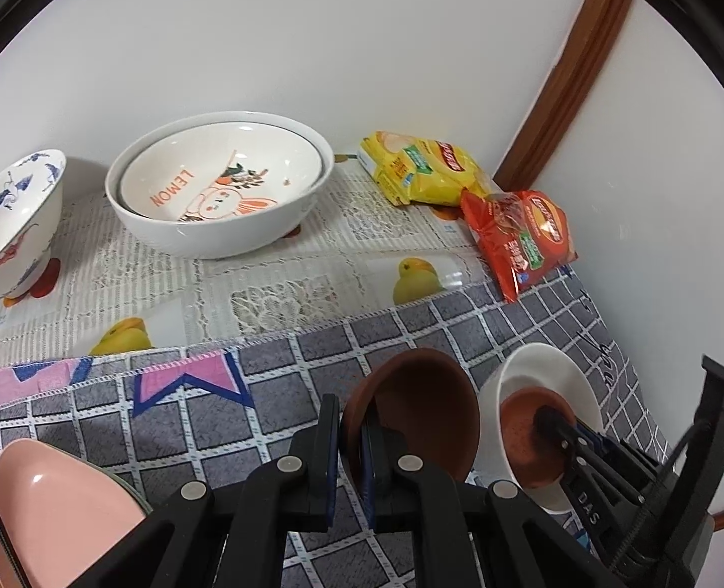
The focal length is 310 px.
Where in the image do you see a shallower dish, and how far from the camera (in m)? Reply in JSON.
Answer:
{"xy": [221, 178], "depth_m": 0.280}

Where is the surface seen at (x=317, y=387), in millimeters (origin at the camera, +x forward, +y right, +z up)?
(192, -29, -60)

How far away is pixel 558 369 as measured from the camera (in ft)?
0.665

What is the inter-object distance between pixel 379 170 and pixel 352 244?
0.115 meters

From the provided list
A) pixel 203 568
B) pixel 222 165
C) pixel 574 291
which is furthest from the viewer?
pixel 574 291

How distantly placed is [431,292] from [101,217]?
342 mm

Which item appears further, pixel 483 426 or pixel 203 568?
pixel 483 426

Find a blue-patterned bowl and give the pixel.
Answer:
[5, 218]

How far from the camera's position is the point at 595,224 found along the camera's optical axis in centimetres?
43.5

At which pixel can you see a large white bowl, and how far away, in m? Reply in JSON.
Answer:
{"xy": [221, 228], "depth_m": 0.177}

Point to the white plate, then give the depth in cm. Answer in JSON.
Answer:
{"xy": [542, 374], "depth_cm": 20.5}

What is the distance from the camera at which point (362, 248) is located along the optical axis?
11.29 inches

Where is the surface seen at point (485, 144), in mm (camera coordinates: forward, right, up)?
(491, 229, 281)

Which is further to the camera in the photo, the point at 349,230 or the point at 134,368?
the point at 349,230

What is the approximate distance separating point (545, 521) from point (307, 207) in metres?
0.226

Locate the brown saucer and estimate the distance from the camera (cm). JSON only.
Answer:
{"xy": [527, 439], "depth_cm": 17.6}

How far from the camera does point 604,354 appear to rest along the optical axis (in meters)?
0.287

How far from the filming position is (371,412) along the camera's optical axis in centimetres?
9.9

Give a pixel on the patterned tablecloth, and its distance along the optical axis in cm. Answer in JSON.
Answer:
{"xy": [271, 288], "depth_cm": 22.5}

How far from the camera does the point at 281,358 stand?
197 mm

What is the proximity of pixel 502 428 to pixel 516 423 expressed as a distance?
0.48 inches

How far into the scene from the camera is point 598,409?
180 mm

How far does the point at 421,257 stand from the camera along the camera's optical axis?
294 mm
